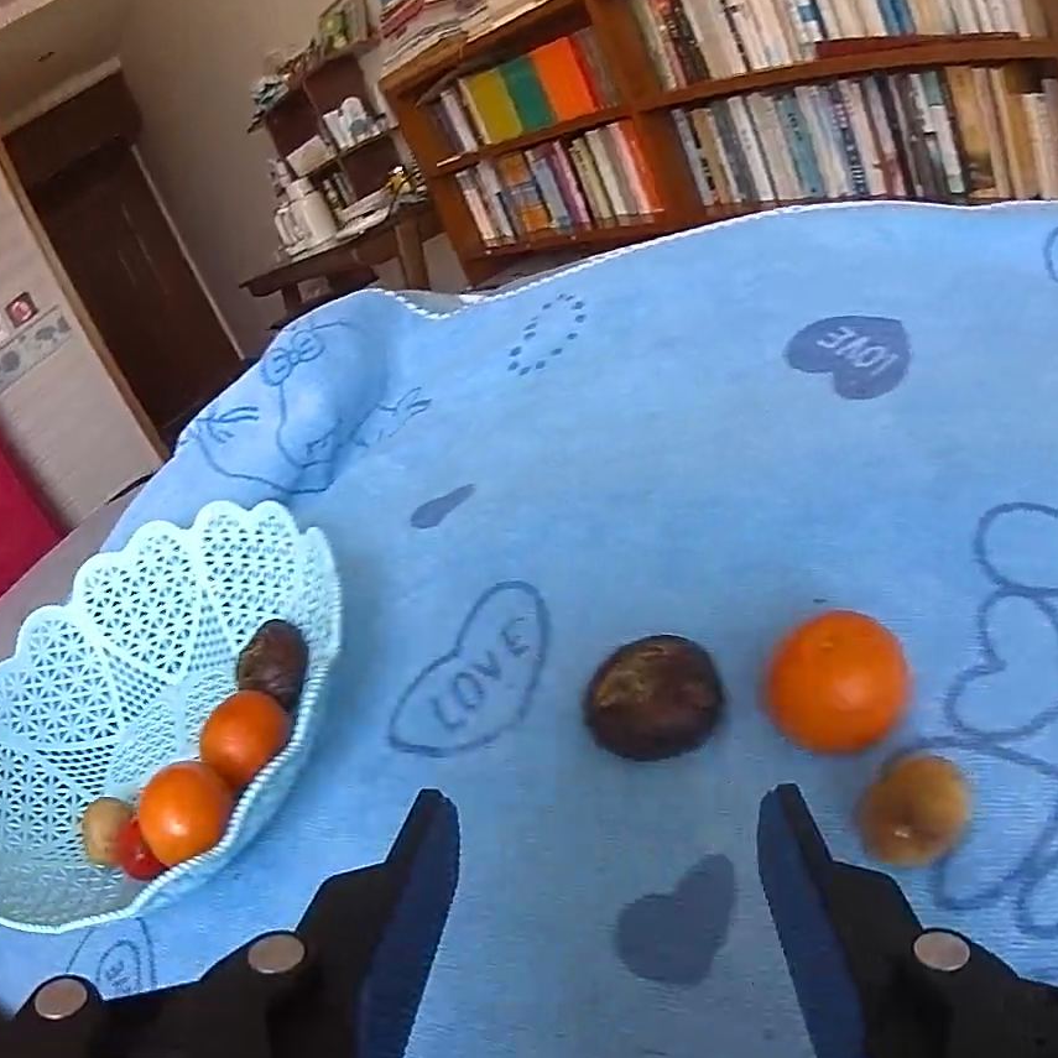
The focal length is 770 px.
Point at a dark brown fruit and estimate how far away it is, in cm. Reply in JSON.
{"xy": [652, 702], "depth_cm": 21.7}
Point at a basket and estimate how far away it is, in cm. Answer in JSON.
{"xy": [109, 684], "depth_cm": 32.4}
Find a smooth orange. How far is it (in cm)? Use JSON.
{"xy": [246, 730], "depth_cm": 25.7}
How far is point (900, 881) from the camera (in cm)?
17.0
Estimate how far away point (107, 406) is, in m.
2.973
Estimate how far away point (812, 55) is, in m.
0.965
